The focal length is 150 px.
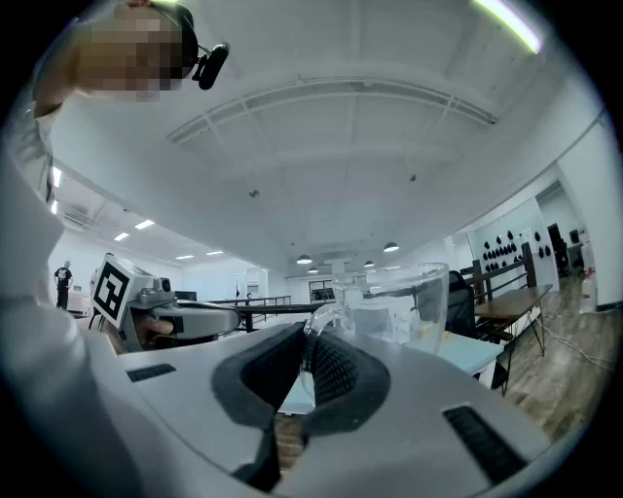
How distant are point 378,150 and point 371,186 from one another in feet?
3.296

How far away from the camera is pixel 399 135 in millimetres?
2015

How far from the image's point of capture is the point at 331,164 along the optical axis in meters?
2.672

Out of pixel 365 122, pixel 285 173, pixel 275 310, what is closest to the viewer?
pixel 275 310

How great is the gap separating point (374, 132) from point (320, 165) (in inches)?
45.89

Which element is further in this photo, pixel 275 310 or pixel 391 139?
pixel 391 139

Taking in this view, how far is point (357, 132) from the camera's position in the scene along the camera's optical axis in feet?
6.715

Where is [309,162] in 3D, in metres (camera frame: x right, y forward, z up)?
(-0.047, 2.596, 1.661)

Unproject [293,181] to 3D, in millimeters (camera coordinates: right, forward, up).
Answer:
(-385, 2960, 1444)

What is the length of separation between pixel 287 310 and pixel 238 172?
256.3 cm

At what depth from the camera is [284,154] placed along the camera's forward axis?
235.5cm

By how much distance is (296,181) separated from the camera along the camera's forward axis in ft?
9.748

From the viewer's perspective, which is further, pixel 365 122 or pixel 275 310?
pixel 365 122

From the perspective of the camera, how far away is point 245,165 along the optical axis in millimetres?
2343

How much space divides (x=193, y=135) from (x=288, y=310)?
267.7 centimetres

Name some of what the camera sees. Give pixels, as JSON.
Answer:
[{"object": "cup", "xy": [398, 306]}]

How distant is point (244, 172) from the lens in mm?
2463

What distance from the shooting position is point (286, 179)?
288.3 centimetres
